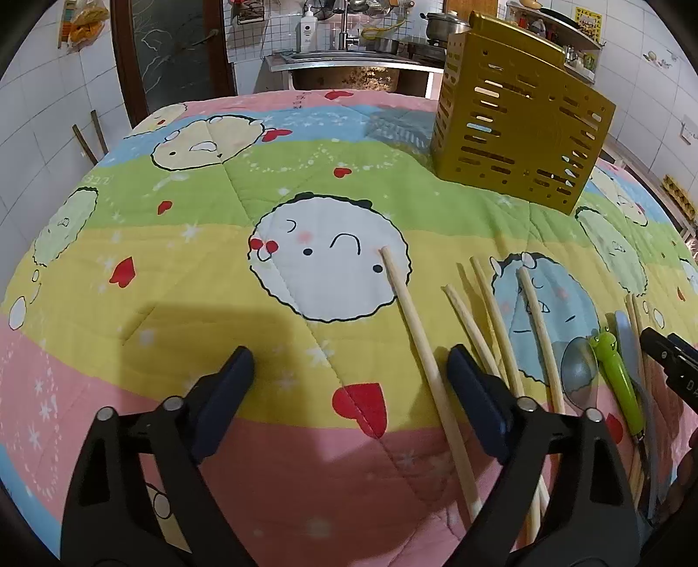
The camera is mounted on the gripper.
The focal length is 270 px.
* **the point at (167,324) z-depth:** 11.6 centimetres
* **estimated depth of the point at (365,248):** 15.4 centimetres
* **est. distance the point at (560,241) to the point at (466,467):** 18.4 centimetres
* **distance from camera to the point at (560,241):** 16.7 centimetres
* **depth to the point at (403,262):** 14.9 centimetres
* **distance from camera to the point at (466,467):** 8.4 centimetres
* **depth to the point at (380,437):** 9.4 centimetres
